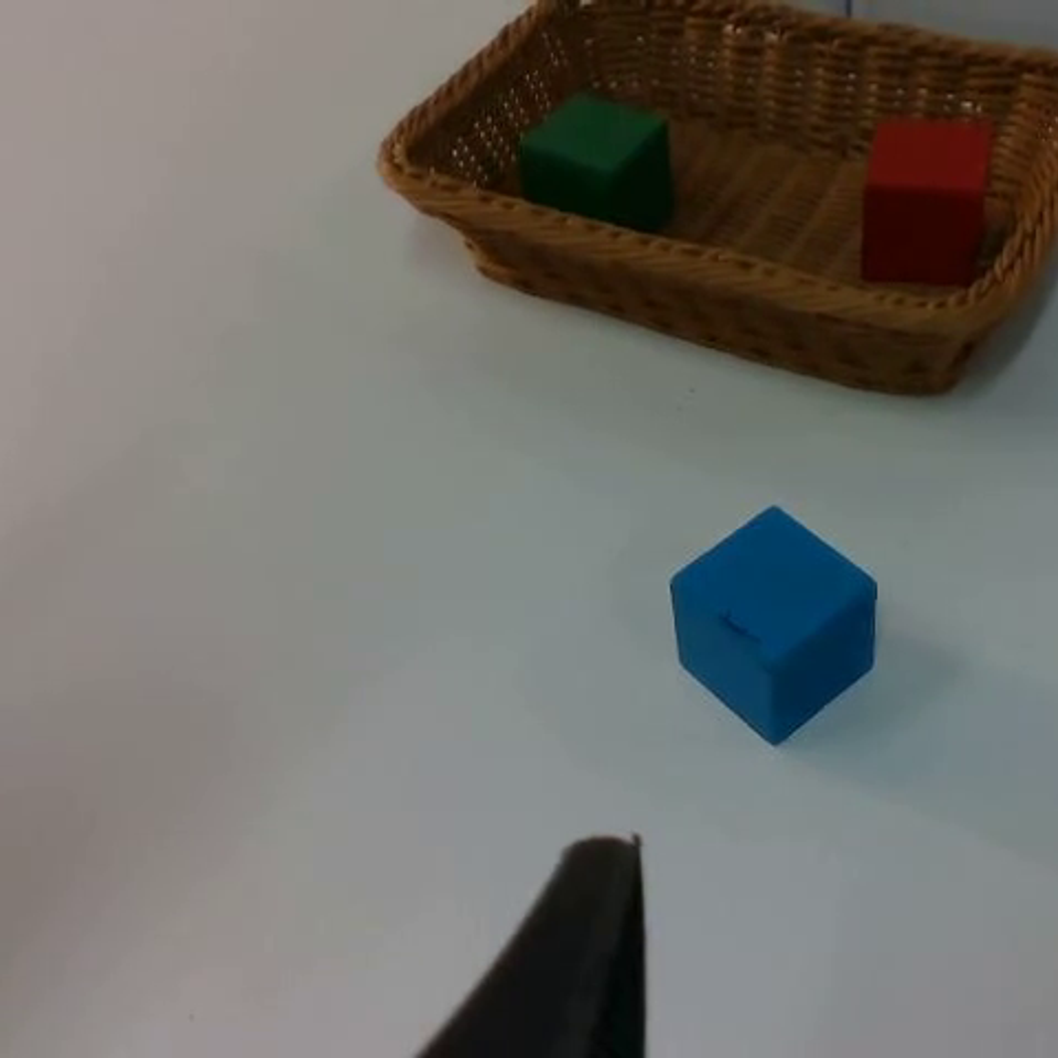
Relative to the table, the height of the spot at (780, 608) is 48 millimeters.
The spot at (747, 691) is 20 millimeters above the table.
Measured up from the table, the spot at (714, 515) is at 0 millimeters.
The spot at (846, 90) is 40 millimeters above the table.
